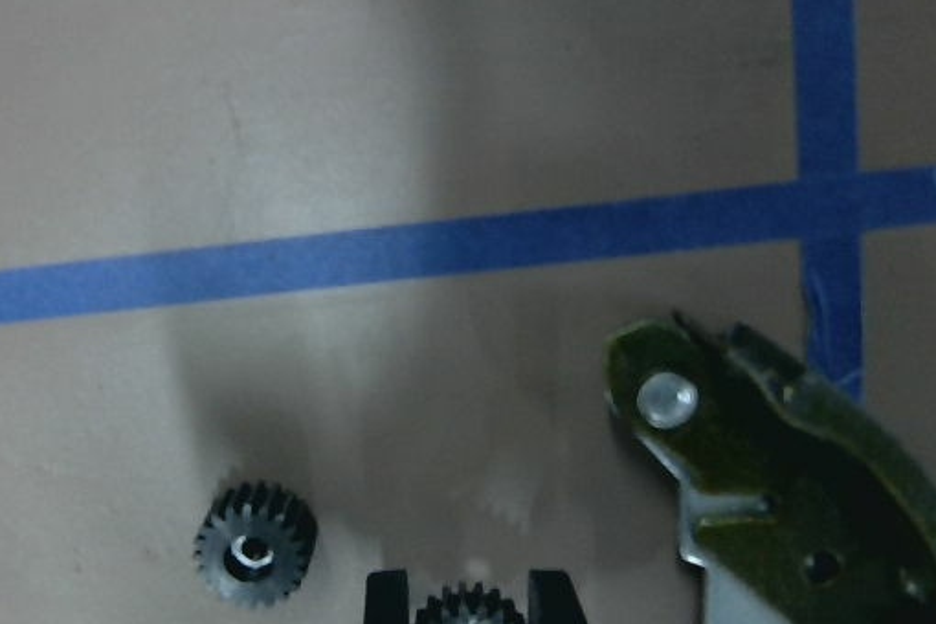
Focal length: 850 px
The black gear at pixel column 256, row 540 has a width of 2 centimeters.
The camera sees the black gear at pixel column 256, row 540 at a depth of 16 centimeters.
